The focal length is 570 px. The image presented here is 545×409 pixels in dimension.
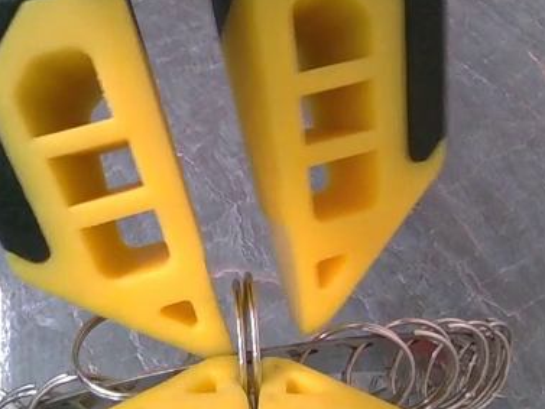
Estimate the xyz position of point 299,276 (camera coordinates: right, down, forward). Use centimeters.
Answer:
(0.4, 1.2, 9.2)

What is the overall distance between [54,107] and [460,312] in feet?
0.877

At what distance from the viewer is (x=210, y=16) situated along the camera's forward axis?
1.332 feet

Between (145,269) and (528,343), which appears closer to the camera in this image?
(145,269)

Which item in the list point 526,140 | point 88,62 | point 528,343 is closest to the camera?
point 88,62

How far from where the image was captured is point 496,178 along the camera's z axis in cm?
34.9

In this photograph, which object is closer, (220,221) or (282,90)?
(282,90)

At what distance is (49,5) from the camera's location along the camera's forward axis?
0.067 metres

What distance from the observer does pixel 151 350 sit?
27.9 cm

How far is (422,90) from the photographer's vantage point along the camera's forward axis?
8.3 cm

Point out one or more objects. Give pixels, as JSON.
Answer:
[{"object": "keyring", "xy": [249, 311]}]

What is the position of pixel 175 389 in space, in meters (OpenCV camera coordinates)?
(-0.013, 0.026, 0.079)

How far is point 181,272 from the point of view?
0.086m

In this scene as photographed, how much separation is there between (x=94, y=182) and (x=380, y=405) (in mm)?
52

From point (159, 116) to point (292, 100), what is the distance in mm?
19

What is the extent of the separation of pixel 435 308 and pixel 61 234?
0.842 ft

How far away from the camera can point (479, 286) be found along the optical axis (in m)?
0.311

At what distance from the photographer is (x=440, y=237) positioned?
32.5 cm
